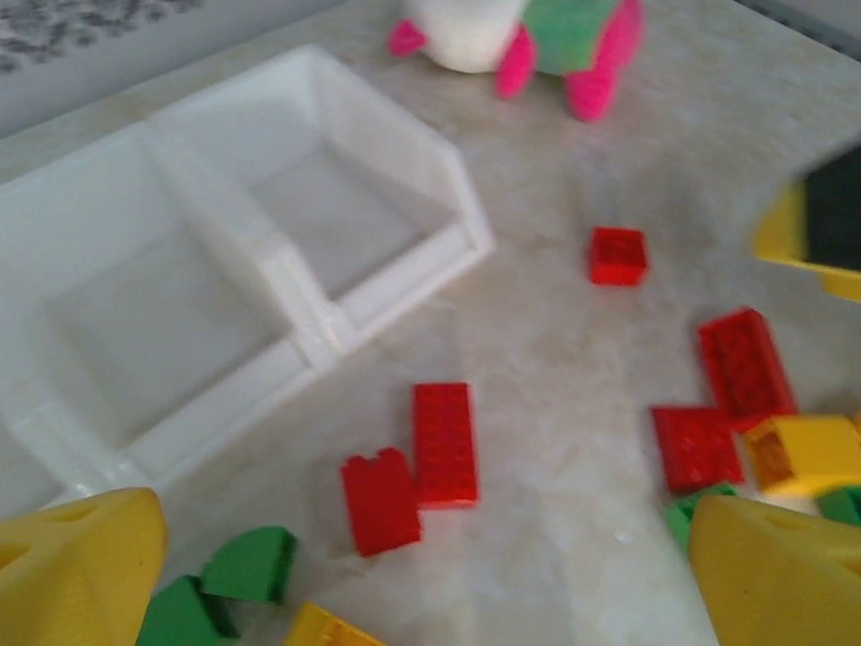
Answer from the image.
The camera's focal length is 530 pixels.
A graduated filter darkens the photo progressively toward its bottom edge. Which of the small red block at [616, 249] or the red lego at [447, 483] gets darkened more? -> the red lego
Would shoving the small red block at [616, 249] leftward bring it closer to the middle of the picture? -> yes
If the wrist camera were remounted upside down, on which side of the gripper would the small red block at [616, 249] show up in its photos, right or left? -> left
